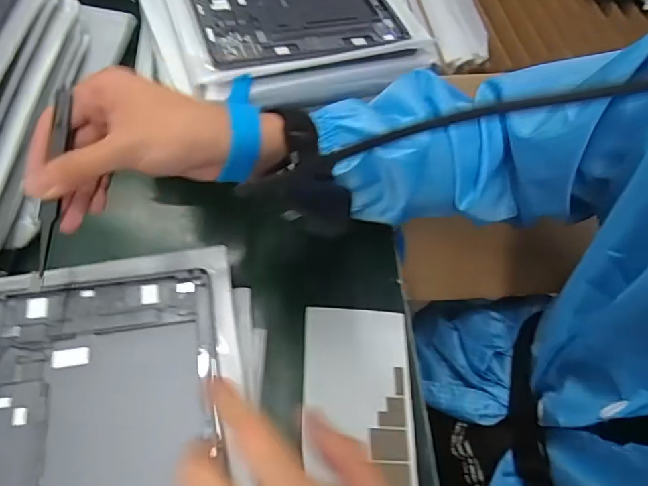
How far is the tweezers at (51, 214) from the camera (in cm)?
29.0
